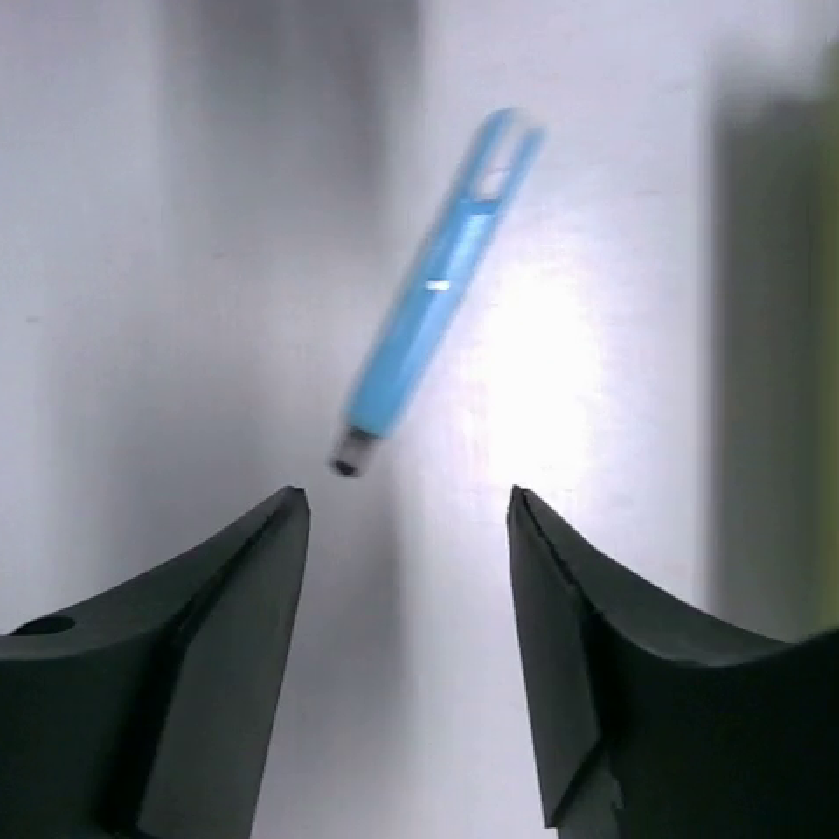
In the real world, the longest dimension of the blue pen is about 14.4cm.
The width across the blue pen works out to 1.9cm.
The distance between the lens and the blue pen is 24.0cm.
